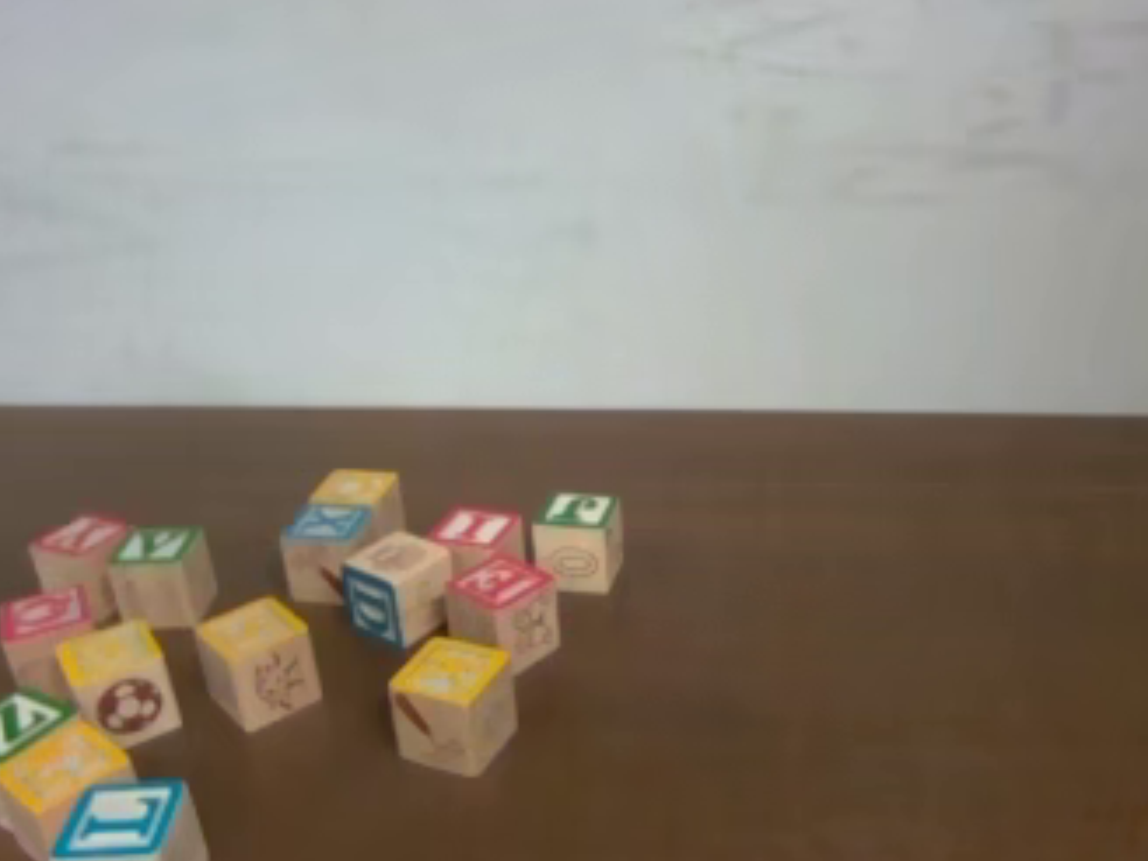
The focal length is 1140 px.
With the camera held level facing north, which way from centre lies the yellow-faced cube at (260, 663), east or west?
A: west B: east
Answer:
A: west
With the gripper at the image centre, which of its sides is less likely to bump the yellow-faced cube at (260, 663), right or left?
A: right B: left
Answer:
A: right
